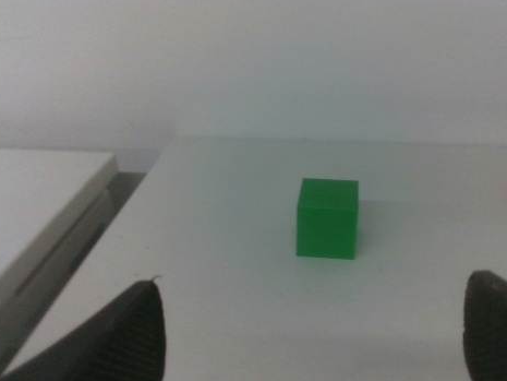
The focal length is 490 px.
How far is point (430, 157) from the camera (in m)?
0.601
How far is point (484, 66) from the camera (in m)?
0.589
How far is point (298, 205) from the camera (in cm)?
40.1
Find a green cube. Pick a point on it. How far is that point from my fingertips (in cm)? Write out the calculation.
Where the fingertips would meet: pixel (318, 306), depth: about 11.9 cm
Green cube: pixel (327, 202), depth: about 40.7 cm
Forward = object depth - fingertip depth = 40.7 - 11.9 = 28.8 cm
Right of the fingertips: about 1.7 cm
Down from the fingertips: about -1.7 cm
Distance = sqrt(forward^2 + right^2 + down^2) = sqrt(28.8^2 + 1.7^2 + (-1.7)^2) = 28.9 cm
